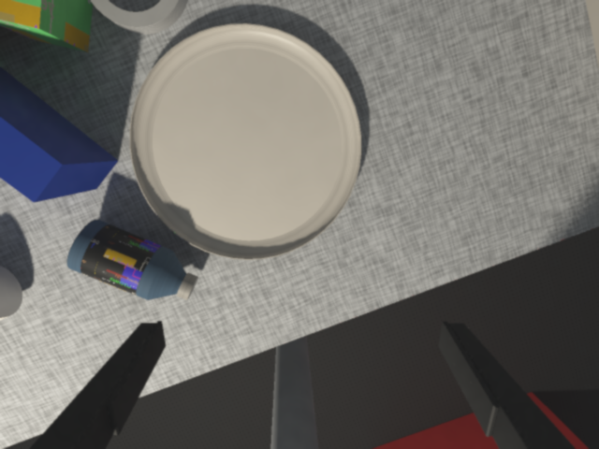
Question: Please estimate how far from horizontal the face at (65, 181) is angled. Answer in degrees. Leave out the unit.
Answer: 90

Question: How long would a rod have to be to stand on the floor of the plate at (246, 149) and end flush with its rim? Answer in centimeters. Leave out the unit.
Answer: 1.4

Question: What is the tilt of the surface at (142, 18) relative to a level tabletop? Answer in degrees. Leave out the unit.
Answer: 0

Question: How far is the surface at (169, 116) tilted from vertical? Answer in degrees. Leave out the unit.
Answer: 90

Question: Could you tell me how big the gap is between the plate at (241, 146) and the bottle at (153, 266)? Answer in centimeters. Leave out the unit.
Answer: 1.8

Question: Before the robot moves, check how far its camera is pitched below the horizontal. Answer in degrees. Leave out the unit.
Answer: 78

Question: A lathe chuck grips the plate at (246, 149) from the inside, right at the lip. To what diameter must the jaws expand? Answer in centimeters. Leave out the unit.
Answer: 26.0

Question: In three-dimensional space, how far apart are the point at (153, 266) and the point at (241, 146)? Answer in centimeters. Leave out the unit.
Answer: 16.8

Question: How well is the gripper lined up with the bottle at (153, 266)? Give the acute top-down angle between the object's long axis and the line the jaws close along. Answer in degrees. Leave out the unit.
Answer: 25

